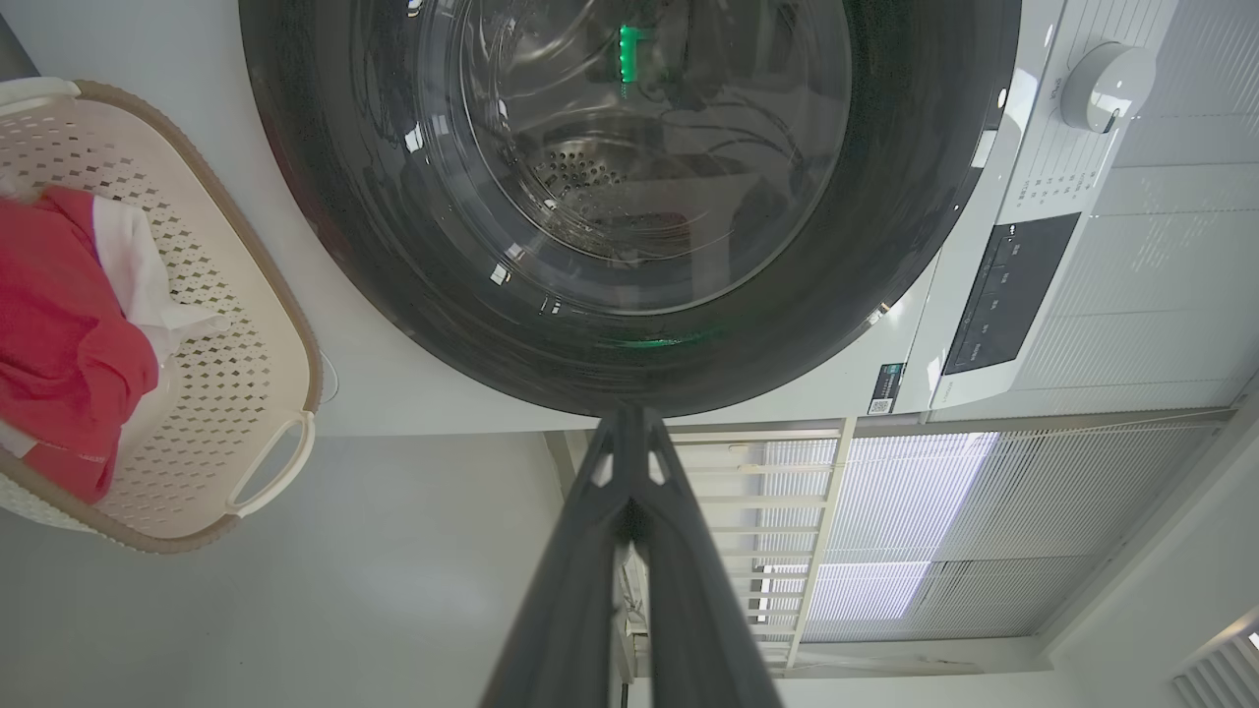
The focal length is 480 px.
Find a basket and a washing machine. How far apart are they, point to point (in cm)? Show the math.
Basket: pixel (172, 480), depth ≈ 36.3 cm
Washing machine: pixel (714, 209), depth ≈ 40.4 cm
Gap in the image plane ≈ 48.1 cm
Depth gap = 40.4 - 36.3 = 4.1 cm
Straight-line distance = sqrt(gap in the image plane^2 + depth gap^2) = sqrt(48.1^2 + 4.1^2) = 48.3 cm
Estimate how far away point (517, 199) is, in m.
0.417
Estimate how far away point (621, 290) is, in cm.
42.7
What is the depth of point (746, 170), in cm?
38.7
